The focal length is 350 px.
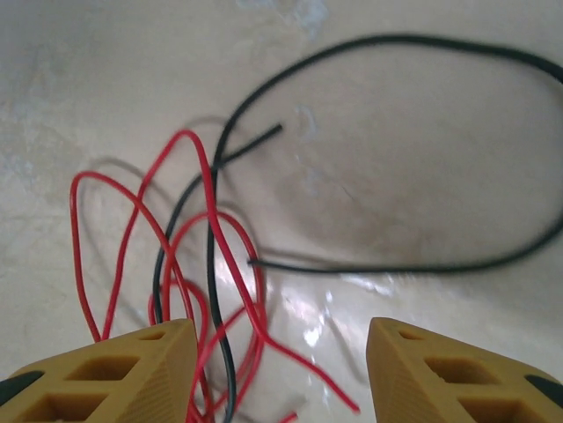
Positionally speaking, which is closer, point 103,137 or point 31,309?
point 103,137

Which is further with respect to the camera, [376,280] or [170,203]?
[170,203]

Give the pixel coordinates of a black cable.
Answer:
[396,270]

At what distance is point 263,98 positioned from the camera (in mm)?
143

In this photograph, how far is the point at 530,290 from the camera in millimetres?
116

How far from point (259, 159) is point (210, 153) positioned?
2.4cm

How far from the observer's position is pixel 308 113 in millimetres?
137

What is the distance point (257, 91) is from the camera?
0.468 feet

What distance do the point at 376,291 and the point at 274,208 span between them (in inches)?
2.08

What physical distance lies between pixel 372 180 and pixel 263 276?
6.2 cm

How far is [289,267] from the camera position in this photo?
14.6 centimetres

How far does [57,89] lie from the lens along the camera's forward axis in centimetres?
18.5

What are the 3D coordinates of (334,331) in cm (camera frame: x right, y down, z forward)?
(2.3, 5.1, 14.4)

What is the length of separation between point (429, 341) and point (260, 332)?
0.084m

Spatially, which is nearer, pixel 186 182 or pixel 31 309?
pixel 186 182

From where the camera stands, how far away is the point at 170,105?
0.525ft

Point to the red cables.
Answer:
(212,229)

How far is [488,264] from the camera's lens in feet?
0.393

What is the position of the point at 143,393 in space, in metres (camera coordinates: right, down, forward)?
(-0.025, 0.033, 0.062)
